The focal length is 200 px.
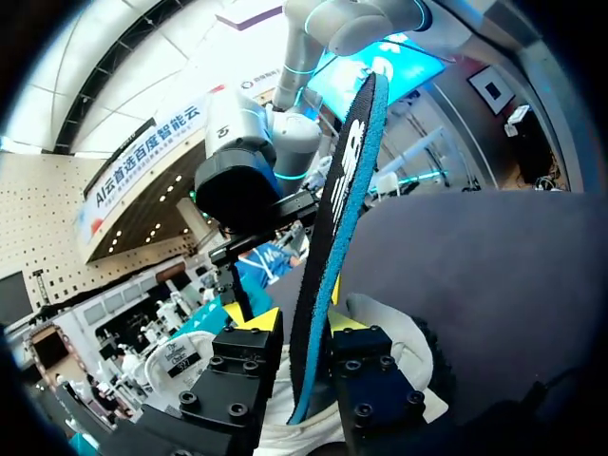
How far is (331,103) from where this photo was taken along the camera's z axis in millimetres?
1252

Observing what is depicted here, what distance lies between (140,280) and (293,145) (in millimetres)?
7409

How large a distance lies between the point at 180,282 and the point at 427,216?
24.513ft

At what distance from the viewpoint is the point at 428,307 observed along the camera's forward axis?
0.20 meters

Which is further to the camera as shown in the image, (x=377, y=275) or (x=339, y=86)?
(x=339, y=86)

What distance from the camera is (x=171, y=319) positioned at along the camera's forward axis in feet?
13.79

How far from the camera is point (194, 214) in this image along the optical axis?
21.930 ft

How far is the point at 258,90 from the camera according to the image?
17.243 feet

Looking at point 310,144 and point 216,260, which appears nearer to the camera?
point 216,260

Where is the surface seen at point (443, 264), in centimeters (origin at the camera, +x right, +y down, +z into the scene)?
(20.8, 4.7, 24.1)

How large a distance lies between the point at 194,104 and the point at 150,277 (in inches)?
235.02

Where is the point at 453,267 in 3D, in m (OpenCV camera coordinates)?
(0.209, 0.048, 0.217)

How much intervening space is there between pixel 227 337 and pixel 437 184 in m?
3.55

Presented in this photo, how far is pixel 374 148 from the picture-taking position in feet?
0.20

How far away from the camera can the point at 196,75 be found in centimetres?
402.6

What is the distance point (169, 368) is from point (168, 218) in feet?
26.02

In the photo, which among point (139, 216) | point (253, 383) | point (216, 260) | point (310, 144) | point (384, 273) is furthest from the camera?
point (139, 216)

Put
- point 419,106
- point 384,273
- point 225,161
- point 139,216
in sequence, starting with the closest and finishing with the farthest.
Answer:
1. point 225,161
2. point 384,273
3. point 419,106
4. point 139,216

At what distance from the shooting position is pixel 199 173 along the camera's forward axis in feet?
0.49

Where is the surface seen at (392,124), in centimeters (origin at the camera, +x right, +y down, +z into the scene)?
(184.2, -218.9, 336.1)

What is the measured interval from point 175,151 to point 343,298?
6719 millimetres

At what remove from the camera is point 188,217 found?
21.687 ft
